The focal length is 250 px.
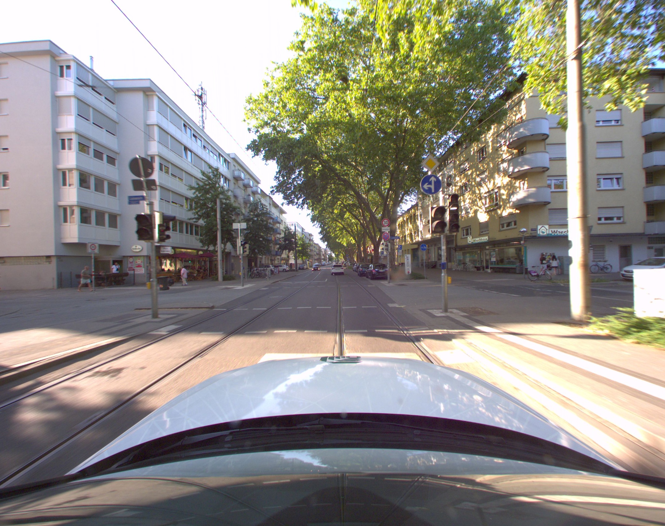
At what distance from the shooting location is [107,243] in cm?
2084

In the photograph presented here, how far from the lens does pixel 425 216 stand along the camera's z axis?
4543 centimetres

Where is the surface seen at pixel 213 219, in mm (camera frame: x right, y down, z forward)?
(-12223, -4072, 24579)

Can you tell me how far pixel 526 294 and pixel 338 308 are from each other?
804cm

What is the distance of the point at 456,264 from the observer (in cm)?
3248

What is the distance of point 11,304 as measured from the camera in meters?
11.8

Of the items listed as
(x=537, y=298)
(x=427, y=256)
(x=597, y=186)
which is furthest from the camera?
(x=427, y=256)

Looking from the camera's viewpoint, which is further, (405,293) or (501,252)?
(501,252)

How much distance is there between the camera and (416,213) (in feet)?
164

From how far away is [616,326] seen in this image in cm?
443

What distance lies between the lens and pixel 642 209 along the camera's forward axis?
2076 cm

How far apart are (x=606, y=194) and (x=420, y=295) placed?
22.2 metres

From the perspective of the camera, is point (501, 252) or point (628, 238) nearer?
point (628, 238)

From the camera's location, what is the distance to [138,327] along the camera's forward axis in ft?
20.9

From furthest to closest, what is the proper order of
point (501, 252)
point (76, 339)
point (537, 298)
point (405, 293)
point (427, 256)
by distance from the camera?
point (427, 256)
point (501, 252)
point (405, 293)
point (537, 298)
point (76, 339)

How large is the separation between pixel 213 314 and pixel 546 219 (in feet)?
83.8

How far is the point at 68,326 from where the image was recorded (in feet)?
21.4

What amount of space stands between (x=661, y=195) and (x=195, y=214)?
132 feet

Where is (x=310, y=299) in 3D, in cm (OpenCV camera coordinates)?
(-118, 161, 1083)

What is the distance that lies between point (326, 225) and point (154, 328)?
53.8 metres

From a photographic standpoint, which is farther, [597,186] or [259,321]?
[597,186]

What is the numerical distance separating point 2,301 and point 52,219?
26.0 ft

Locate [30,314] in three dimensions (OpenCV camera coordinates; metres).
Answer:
(-10.81, 1.85, 8.78)
